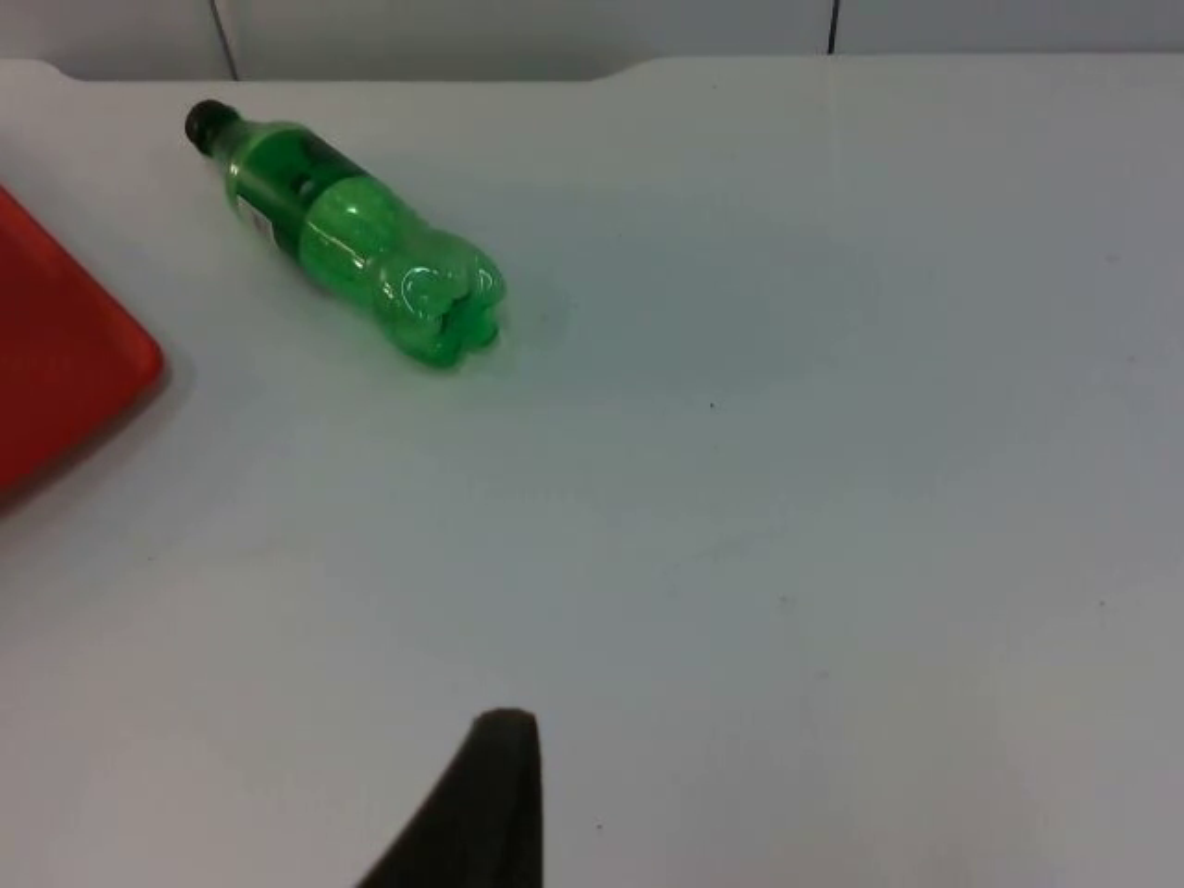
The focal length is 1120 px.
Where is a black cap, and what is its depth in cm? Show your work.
Location: (208, 115)
Edge pixels: (192, 141), (222, 103)
Size in pixels = sqrt((222 - 192)^2 + (141 - 103)^2) = 48 px
True size: about 2.7 cm
Distance = focal length * true size / size in pixels = 1120 * 2.7 / 48 = 63.0 cm
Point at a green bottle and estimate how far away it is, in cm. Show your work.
Location: (430, 287)
Edge pixels: (305, 271), (376, 181)
Size in pixels = sqrt((376 - 305)^2 + (271 - 181)^2) = 115 px
True size: about 5.7 cm
Distance = focal length * true size / size in pixels = 1120 * 5.7 / 115 = 55.5 cm
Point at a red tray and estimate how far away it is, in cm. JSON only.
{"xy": [80, 359], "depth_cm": 56.8}
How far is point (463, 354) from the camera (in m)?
0.559
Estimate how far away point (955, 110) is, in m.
0.677
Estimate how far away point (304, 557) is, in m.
0.486
